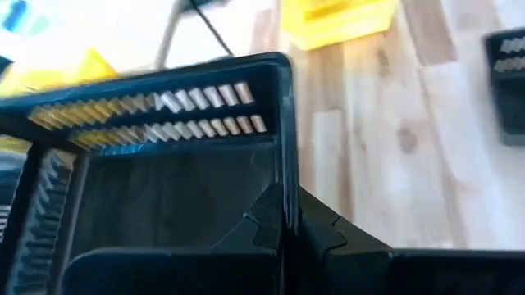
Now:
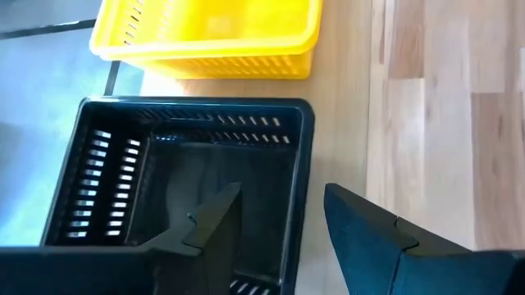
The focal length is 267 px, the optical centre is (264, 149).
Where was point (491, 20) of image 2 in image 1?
[298, 95]
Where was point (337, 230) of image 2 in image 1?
on the gripper
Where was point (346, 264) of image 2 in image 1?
on the gripper
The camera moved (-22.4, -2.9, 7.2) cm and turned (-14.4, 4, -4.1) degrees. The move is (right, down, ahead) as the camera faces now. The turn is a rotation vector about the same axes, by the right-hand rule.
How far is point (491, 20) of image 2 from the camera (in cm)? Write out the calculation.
In image 1: (298, 95)
Lens distortion: small
With the camera's turn undone = (298, 95) rotated by (14.4, -4, 4.1) degrees = (288, 23)
Shift in x = 288 - 491 = -203 px
Pixels from centre = 288 - 264 = 24 px
Depth = (focal length × move right - pixels from centre × move ahead) / shift = (267 × (-22.4) - 24 × 7.2) / (-203) = (-5980.8 - 172.8) / (-203) = -6153.6 / (-203) = 30.3 cm
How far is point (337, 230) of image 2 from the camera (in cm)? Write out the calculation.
In image 1: it moves with the camera, so can't triangulate
Depth ≈ 9.1 cm
